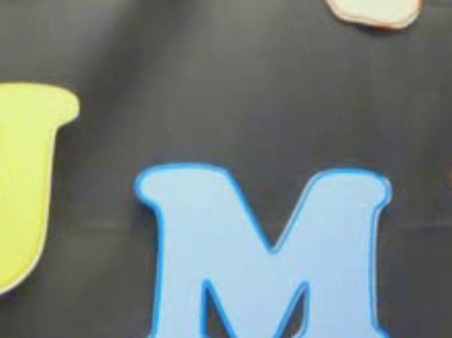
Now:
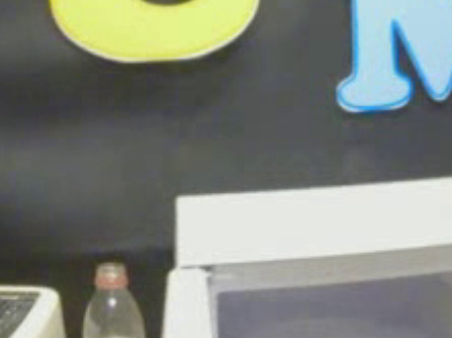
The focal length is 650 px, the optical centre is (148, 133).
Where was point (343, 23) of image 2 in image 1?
[146, 280]
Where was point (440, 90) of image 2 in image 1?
out of view
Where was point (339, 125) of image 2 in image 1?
out of view
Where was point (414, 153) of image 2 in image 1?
out of view
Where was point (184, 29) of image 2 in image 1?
out of view
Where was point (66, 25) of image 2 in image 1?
out of view
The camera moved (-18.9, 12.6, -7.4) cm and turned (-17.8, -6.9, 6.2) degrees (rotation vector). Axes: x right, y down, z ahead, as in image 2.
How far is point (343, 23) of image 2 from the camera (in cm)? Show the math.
In image 1: (146, 280)
Lens distortion: too large to triangulate
Depth: about 92.8 cm
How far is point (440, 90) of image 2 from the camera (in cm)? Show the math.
In image 1: out of view, so can't triangulate
Depth: about 93.2 cm
